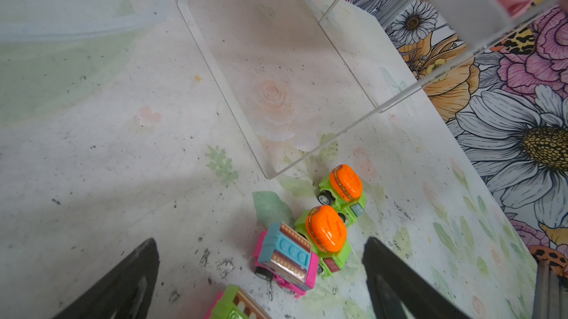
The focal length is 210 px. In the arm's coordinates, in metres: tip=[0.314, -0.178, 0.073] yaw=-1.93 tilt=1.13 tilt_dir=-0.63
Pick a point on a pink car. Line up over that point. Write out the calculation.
Pink car: pixel (287, 261)
Spot straight below the gripper: (214, 263)
Gap right in the image ≈ 0.036 m
Gap up in the image ≈ 0.000 m
Image right, in the arm's axes = (cos(yaw), sin(yaw)) = (cos(-1.93), sin(-1.93)) = (-0.352, -0.936)
Image up, in the arm's axes = (-sin(yaw), cos(yaw)) = (0.936, -0.352)
Move = gap right × image right + gap up × image up = 0.036 × (-0.352, -0.936) + 0.000 × (0.936, -0.352) = (-0.013, -0.034) m
Target = tip + move = (0.314, -0.178) + (-0.013, -0.034) = (0.301, -0.212) m
Distance to move = √((-0.013)² + (-0.034)²) = 0.036 m
Already lined up (within 0.02 m)? 0.036 ≥ 0.02, so no
